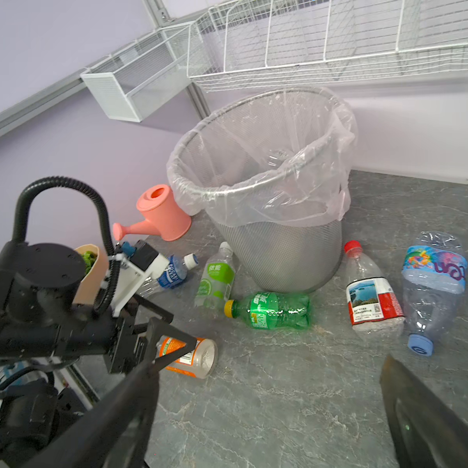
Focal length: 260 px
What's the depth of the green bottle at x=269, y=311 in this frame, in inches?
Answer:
Around 17.7 in
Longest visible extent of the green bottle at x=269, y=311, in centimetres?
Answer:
Around 16.0 cm
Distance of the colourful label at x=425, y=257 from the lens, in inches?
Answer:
Around 17.2 in
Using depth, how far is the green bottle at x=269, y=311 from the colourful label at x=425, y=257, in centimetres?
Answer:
Around 27.3 cm
